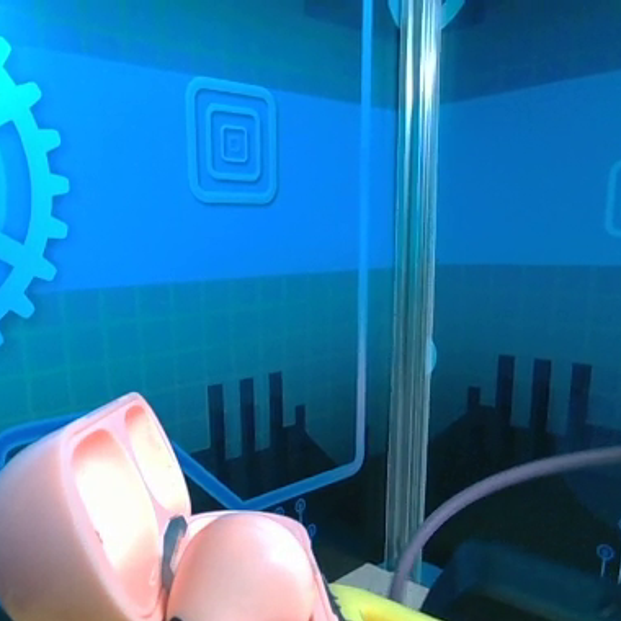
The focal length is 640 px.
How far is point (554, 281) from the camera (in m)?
0.700
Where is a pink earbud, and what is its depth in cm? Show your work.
Pixel: (242, 592)
Edge pixels: (170, 594), (314, 594)
Span in the image = 314 - 170 = 144 px
Real span ~ 1.5 cm
Distance from the camera = focal length * real span / span in the image = 640 * 1.5 / 144 = 6.7 cm
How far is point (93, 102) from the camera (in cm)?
53.4
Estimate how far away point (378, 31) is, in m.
0.740
